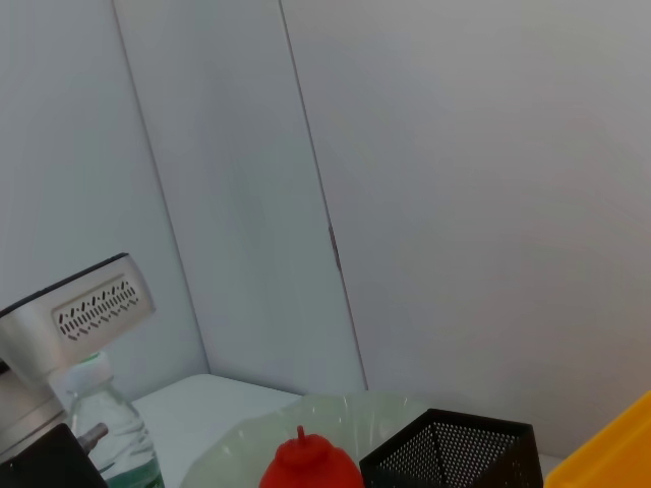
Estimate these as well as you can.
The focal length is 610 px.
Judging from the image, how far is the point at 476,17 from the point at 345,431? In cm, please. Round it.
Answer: 37 cm.
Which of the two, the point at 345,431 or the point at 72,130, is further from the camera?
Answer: The point at 72,130.
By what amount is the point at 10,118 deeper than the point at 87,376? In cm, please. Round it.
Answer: 40 cm.
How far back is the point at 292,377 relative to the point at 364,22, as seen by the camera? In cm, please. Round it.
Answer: 26 cm.
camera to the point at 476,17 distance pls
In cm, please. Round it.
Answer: 46 cm.
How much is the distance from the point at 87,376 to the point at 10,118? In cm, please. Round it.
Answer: 54 cm.
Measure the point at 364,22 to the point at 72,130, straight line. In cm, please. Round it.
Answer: 52 cm.
